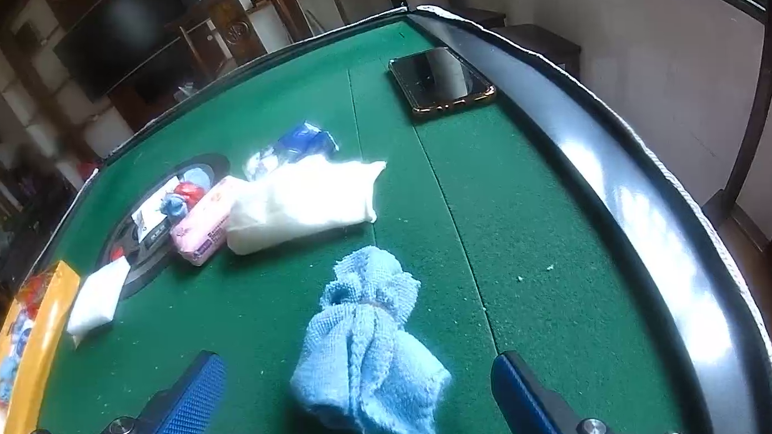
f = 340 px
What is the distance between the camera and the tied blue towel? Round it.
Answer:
0.12 m
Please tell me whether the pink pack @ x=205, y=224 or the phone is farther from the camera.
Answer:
the phone
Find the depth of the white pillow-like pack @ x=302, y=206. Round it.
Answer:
0.21 m
